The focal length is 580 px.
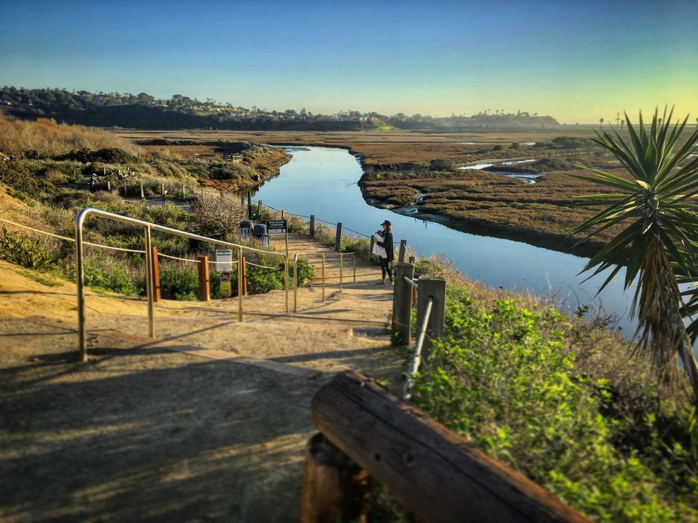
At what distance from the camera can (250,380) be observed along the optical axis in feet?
14.7

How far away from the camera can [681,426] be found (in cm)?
481

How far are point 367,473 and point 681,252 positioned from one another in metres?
7.16

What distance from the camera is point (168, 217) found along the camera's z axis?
21.4 m

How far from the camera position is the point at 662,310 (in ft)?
23.7

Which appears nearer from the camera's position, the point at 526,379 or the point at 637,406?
the point at 526,379

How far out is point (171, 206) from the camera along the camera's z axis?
23.3m

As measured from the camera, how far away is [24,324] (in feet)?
17.7

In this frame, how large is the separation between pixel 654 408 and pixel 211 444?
12.3 feet

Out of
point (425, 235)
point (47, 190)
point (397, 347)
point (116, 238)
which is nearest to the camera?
point (397, 347)

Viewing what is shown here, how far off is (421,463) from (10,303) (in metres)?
5.26

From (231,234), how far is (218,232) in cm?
47

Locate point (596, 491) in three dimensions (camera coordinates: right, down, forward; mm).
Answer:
(1168, 1089, 2737)

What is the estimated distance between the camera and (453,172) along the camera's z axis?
2378 inches

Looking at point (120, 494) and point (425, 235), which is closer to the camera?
point (120, 494)

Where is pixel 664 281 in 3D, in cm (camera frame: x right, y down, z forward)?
(402, 26, 738)

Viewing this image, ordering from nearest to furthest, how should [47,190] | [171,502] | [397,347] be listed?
[171,502] < [397,347] < [47,190]

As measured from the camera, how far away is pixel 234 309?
348 inches

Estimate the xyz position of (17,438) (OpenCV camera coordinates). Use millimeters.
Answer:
(-1999, 1070, 3489)

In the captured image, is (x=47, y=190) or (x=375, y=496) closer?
(x=375, y=496)

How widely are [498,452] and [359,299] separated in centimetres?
935

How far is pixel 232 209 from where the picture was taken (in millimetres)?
21545

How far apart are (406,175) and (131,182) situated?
107ft
